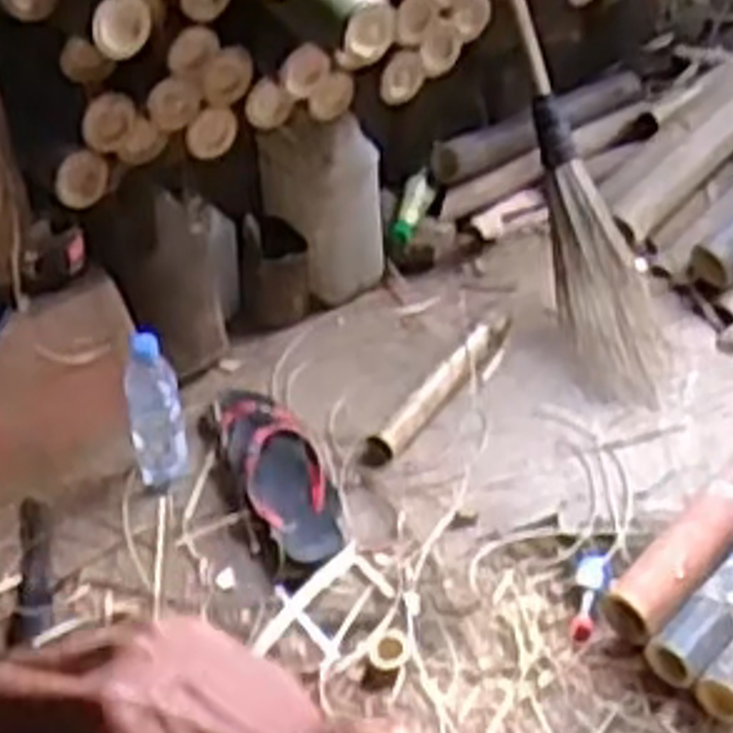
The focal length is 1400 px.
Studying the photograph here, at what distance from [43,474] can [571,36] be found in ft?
3.649

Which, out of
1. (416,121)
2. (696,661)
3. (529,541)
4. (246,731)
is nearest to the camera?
(246,731)

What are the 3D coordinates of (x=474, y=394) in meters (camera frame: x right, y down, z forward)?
(0.148, 0.038, 1.929)

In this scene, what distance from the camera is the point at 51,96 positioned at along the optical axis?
5.359 ft

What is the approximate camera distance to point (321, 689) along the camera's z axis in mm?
1649

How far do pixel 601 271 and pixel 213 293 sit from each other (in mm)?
537

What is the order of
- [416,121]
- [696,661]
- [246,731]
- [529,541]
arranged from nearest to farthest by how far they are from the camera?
[246,731] < [696,661] < [529,541] < [416,121]

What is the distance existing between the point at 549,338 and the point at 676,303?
216 mm

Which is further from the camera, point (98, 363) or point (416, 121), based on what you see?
point (416, 121)

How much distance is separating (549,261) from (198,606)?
0.746 meters

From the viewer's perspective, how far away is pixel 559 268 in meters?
1.970

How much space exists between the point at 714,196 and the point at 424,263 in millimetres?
460

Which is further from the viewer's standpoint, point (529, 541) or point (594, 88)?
point (594, 88)

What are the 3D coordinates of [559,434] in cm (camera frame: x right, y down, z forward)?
(26.0, 9.1, 188.8)

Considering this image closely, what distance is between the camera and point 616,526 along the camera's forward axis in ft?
5.860

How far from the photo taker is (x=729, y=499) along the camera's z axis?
1718 mm

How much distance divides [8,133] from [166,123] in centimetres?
18.9

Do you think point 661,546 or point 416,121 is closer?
point 661,546

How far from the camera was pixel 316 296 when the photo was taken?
6.700ft

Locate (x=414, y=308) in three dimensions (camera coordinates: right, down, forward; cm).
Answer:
(7.0, -8.4, 205.9)

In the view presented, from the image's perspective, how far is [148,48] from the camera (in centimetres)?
163.0

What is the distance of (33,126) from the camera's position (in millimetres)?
1655

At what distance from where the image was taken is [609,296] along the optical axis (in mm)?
1945
